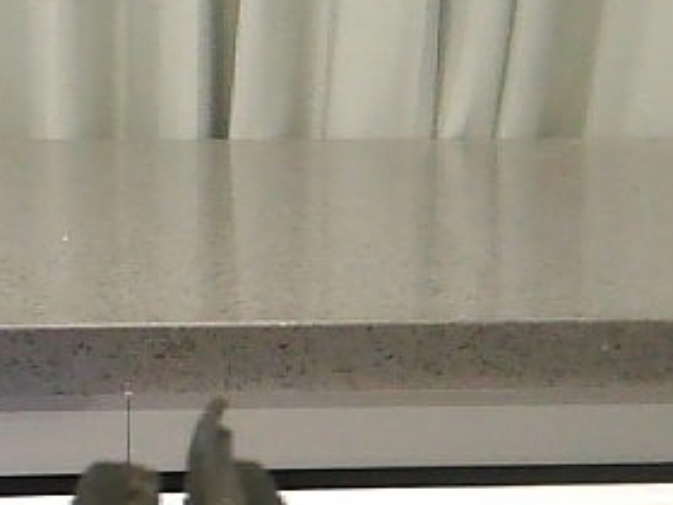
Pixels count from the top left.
Question: Less than 30 inches between the lens and the point at [371, 337]?
Answer: yes

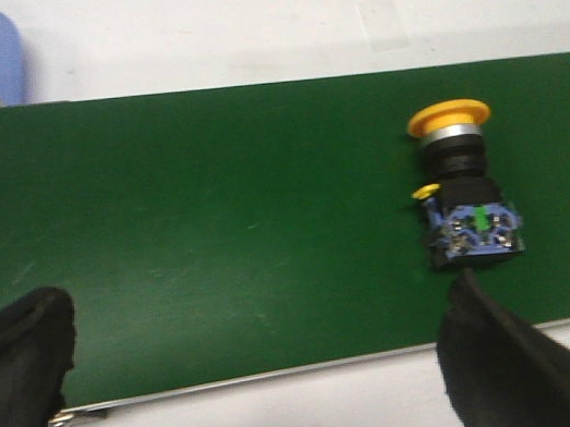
Question: Less than 8 inches between the lens and the point at [51, 242]?
Answer: no

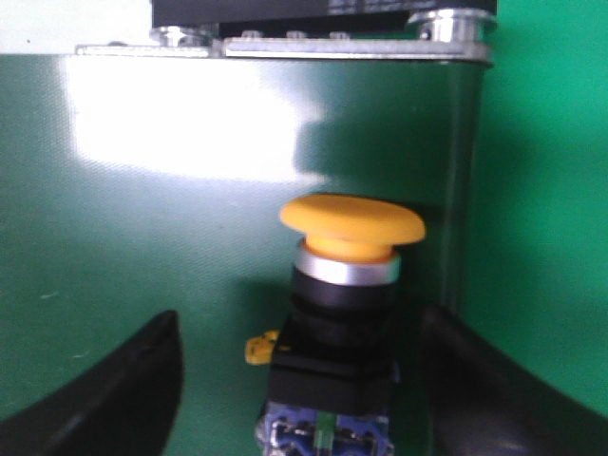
Question: Less than 2.8 inches between the lens and the point at [397, 283]?
Answer: no

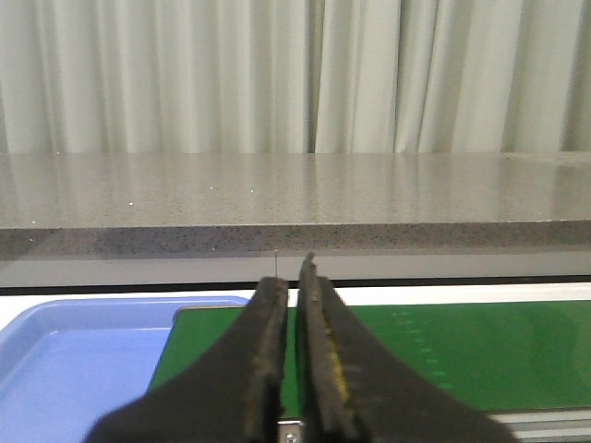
Question: Less than 9.3 inches between the lens and the point at [445, 328]?
Answer: no

